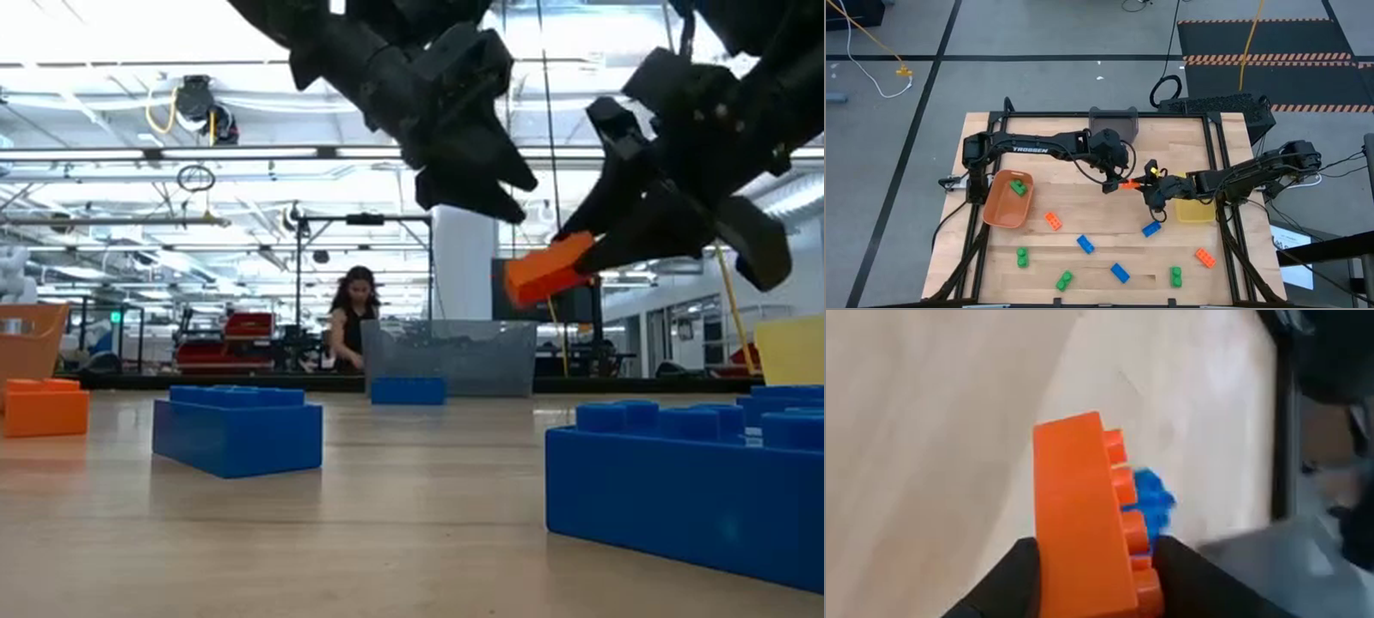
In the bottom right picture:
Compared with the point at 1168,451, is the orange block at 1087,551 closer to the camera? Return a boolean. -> true
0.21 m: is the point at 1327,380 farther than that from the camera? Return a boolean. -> false
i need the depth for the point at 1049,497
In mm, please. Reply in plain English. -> From the lens, the point at 1049,497 is about 111 mm away.
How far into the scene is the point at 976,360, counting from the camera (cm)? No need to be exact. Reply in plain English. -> In this image, the depth of the point at 976,360 is roughly 24 cm.
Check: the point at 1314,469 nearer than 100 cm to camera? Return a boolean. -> false
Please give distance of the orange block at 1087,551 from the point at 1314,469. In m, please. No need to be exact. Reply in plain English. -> A string stretched from the orange block at 1087,551 to the point at 1314,469 would measure 3.67 m.
